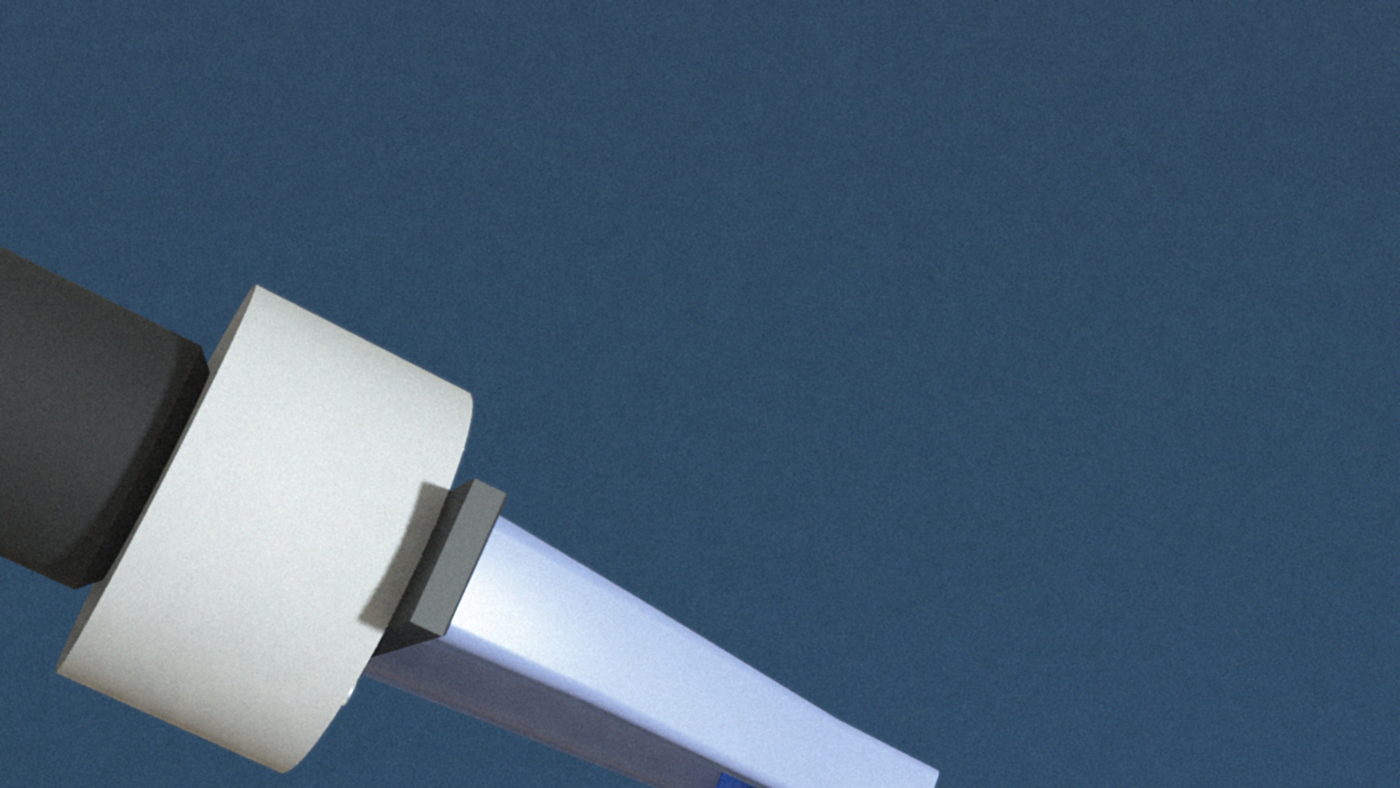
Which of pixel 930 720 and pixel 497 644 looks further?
pixel 930 720

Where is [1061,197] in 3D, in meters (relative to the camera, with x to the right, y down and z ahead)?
(0.565, -0.307, 3.217)

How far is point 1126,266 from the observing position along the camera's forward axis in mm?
2991

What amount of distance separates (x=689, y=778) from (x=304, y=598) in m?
0.096

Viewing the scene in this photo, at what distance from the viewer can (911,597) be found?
2.225 m

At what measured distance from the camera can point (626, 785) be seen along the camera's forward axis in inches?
76.33

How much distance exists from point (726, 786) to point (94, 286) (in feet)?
8.763

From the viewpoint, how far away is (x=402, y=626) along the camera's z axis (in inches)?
11.51

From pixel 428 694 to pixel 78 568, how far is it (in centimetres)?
7.3

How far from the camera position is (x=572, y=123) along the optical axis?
11.392 feet

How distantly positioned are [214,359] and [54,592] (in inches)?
78.40

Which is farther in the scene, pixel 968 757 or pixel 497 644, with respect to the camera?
pixel 968 757

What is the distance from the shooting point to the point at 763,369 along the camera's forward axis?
2.690 metres

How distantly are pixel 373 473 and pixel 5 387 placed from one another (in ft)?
0.176

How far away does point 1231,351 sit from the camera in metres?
2.755

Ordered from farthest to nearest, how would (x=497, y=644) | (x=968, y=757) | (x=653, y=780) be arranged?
(x=968, y=757) > (x=653, y=780) > (x=497, y=644)

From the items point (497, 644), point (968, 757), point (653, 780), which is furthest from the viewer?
point (968, 757)

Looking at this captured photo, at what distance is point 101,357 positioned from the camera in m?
0.302

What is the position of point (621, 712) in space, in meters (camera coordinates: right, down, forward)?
(-0.012, 0.048, 0.307)

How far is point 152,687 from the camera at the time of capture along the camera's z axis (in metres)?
0.303

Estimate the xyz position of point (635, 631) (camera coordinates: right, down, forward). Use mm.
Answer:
(-10, 36, 309)

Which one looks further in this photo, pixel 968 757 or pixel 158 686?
pixel 968 757

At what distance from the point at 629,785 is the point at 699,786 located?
1605mm
